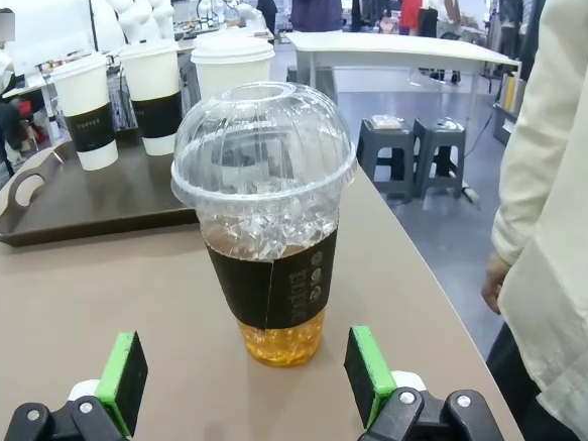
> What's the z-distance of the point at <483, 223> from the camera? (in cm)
182 cm.
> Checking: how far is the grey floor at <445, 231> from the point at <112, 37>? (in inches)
Around 94 in.
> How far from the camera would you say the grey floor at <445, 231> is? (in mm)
I'd say 1781 mm.
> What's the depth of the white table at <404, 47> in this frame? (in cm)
It's 156 cm away.
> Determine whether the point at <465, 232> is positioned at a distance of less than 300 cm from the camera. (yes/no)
yes
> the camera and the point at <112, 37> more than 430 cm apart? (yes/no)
no
